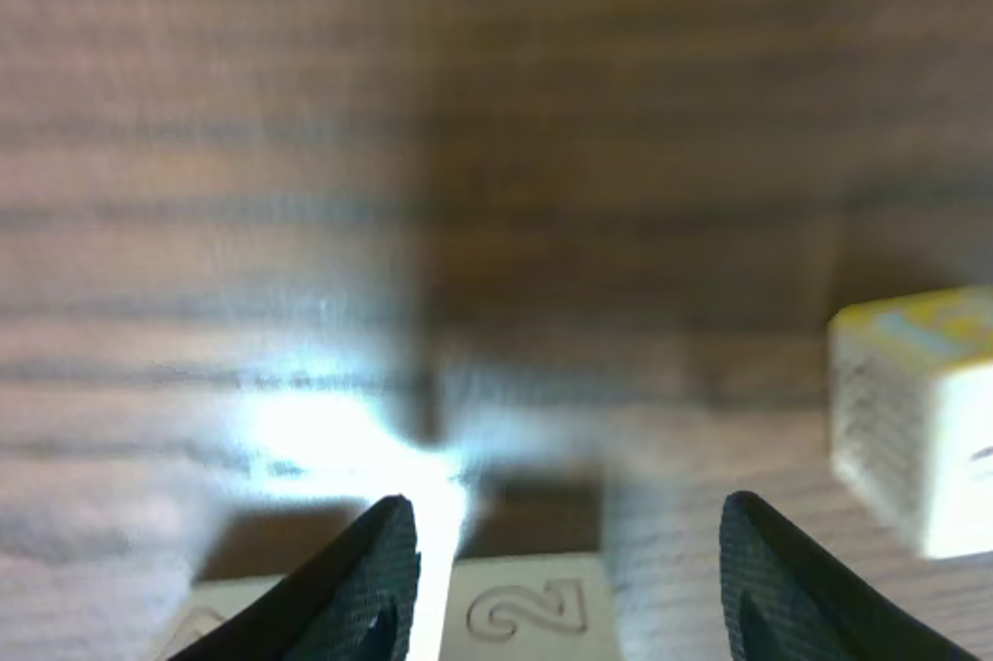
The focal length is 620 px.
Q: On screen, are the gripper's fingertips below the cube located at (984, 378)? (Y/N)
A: Y
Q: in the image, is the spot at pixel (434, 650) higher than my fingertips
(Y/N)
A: N
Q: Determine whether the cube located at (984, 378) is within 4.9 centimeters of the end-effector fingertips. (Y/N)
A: N
